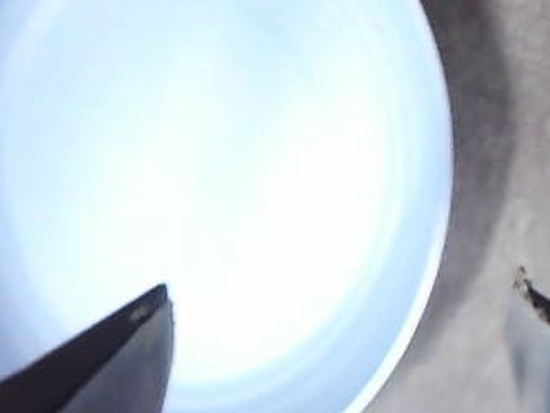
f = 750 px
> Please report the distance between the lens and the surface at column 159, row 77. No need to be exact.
Around 26cm.
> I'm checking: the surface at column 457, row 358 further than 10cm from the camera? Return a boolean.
true
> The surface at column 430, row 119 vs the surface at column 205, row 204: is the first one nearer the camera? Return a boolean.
true
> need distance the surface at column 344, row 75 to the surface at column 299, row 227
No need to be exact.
Looks like 5cm.
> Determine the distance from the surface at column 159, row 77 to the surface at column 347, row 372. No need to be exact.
They're about 12cm apart.
